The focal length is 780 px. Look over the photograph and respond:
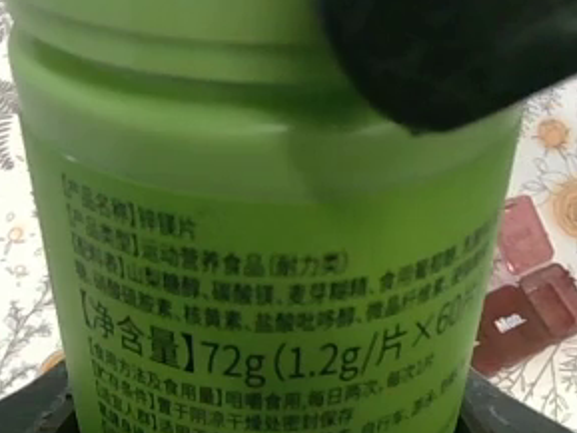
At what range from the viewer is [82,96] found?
0.061m

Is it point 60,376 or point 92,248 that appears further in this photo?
point 60,376

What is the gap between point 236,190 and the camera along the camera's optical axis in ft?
0.199

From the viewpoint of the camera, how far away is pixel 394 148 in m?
0.061

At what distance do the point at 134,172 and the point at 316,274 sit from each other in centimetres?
1.7

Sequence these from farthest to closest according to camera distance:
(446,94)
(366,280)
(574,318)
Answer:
(574,318) > (366,280) > (446,94)

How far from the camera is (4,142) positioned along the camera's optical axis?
20.82 inches

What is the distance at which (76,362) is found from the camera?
0.085m

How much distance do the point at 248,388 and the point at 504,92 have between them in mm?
39

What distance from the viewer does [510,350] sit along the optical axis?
407mm

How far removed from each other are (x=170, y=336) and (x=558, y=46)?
4.3cm

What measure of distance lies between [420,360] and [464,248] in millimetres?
13

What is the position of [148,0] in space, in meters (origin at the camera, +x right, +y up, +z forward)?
(-0.010, 0.015, 0.054)

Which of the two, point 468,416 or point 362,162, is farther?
point 468,416

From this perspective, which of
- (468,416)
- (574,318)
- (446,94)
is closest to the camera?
(446,94)

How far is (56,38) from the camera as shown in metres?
0.060

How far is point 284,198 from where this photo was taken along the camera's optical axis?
0.061 meters

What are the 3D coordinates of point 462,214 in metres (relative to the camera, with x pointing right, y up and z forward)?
(0.016, 0.000, 0.070)

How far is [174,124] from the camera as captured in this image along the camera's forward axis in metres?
0.059

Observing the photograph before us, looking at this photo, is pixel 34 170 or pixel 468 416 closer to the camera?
pixel 34 170

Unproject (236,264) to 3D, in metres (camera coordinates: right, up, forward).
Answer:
(-0.004, -0.004, 0.065)
